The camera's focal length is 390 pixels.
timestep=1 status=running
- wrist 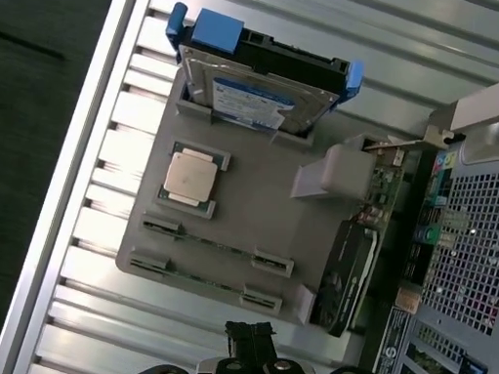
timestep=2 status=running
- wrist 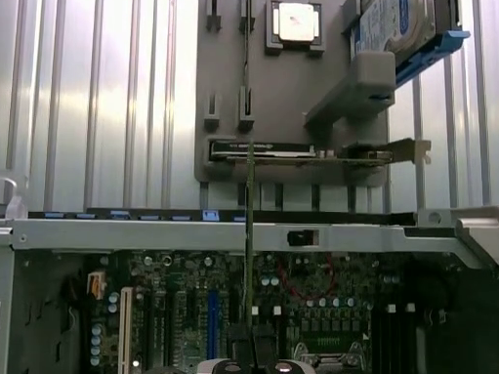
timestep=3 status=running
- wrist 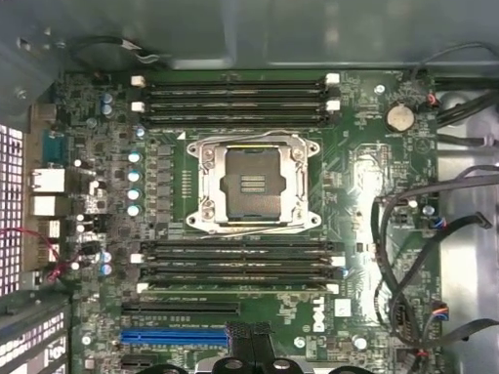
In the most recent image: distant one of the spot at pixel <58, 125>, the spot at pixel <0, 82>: the spot at pixel <58, 125>
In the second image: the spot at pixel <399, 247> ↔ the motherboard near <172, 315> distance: 22 centimeters
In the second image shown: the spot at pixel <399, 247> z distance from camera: 26 centimeters
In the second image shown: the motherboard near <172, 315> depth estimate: 37 centimeters
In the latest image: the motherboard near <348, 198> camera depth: 30 centimeters
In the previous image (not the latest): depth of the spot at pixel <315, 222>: 39 centimeters
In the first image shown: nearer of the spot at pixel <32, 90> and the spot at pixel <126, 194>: the spot at pixel <126, 194>
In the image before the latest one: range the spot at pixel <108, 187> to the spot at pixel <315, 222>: 21 centimeters
